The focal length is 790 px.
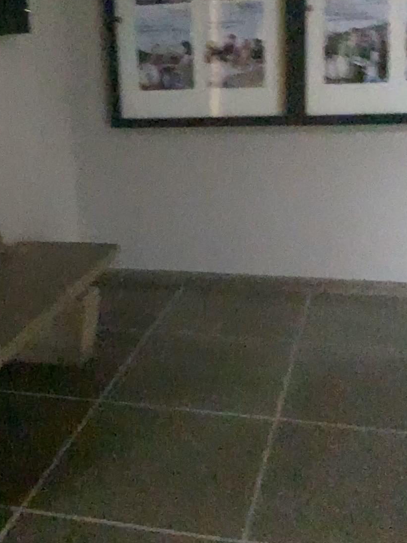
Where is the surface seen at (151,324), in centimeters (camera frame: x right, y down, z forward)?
(-25, 25, 378)

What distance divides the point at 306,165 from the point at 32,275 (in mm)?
1618

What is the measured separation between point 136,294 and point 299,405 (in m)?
1.40

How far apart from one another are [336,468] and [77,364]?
1.22 m

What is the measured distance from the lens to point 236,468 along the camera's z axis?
2.61 m

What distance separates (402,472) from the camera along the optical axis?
2.58m

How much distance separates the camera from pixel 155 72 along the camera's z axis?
402 centimetres

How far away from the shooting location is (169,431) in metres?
2.84

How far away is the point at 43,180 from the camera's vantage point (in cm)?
389

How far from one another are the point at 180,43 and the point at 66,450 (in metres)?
2.19

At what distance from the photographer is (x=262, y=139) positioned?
13.2ft

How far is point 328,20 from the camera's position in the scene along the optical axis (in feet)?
12.3

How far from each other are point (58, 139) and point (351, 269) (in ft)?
5.41

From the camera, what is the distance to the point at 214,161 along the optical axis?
411 centimetres

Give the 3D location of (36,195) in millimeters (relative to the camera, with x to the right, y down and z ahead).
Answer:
(-825, -377, 3830)

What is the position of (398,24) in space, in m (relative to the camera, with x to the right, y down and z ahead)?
(0.92, -1.16, 3.67)

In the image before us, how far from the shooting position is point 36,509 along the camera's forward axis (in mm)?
2408
